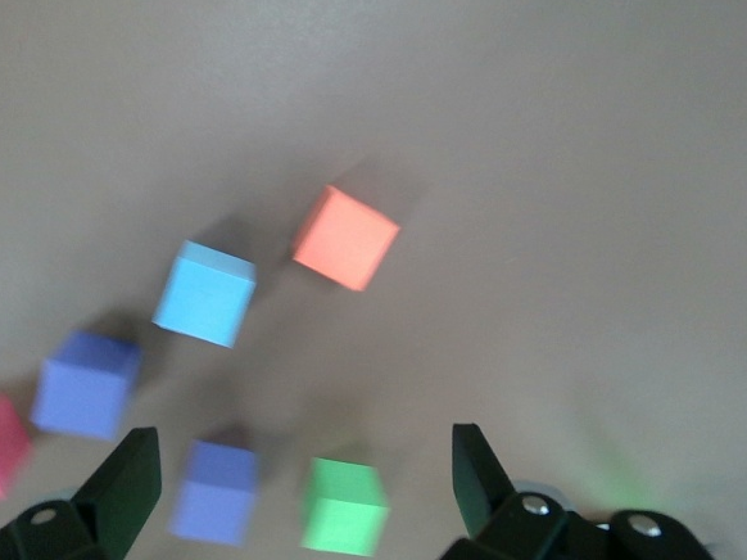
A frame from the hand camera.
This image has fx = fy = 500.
Query: You're trying to reach the green cube at (345, 506). Move left or right?
Result: Right.
Query: You're trying to reach the orange cube at (348, 239). Move left or right?
Result: Right.
Query: Robot, how far forward along the gripper's axis is the green cube at (345, 506) from your fingertips? No need to be exact.
Result: I'd say 28 cm.
Query: Estimate depth: the orange cube at (348, 239). No need to be exact.
Result: Somewhere near 40 cm.
Query: wrist camera: gripper needs up or down to point at the orange cube at (348, 239)?
Result: It has to go up to point at the orange cube at (348, 239).
Query: End effector frame, image vertical: up or down toward the green cube at (345, 506)?
Result: Shift down, then it points at the green cube at (345, 506).
